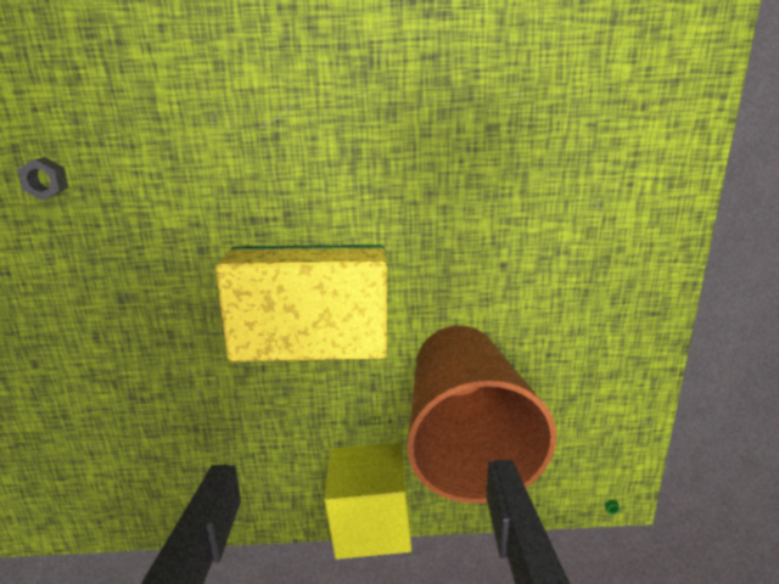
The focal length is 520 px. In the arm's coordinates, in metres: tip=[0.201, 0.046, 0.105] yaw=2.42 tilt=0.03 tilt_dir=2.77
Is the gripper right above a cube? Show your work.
Cube: at (368, 500)
Where the gripper would land: (366, 291)
Error right in the picture ≈ -0.003 m
Error up in the picture ≈ -0.132 m
Picture right, in the arm's axes = (cos(yaw), sin(yaw)) = (cos(2.42), sin(2.42)) = (-0.751, 0.661)
Picture up, in the arm's axes = (-sin(yaw), cos(yaw)) = (-0.661, -0.751)
Move = error right · picture right + error up · picture up = -0.003 · (-0.751, 0.661) + (-0.132) · (-0.661, -0.751) = (0.090, 0.097) m
New position = tip + move = (0.201, 0.046) + (0.090, 0.097) = (0.291, 0.143) m
Distance to move = √(0.090² + 0.097²) = 0.132 m
Lined up (within 0.02 m)? 0.132 ≥ 0.02, so no
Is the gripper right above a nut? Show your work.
Nut: at (34, 183)
Where the gripper would land: (366, 291)
Error right in the picture ≈ -0.180 m
Error up in the picture ≈ 0.058 m
Picture right, in the arm's axes = (cos(yaw), sin(yaw)) = (cos(2.42), sin(2.42)) = (-0.751, 0.661)
Picture up, in the arm's axes = (-sin(yaw), cos(yaw)) = (-0.661, -0.751)
Move = error right · picture right + error up · picture up = -0.180 · (-0.751, 0.661) + 0.058 · (-0.661, -0.751) = (0.097, -0.163) m
New position = tip + move = (0.201, 0.046) + (0.097, -0.163) = (0.298, -0.117) m
Distance to move = √(0.097² + (-0.163)²) = 0.190 m
Lined up (within 0.02 m)? 0.190 ≥ 0.02, so no
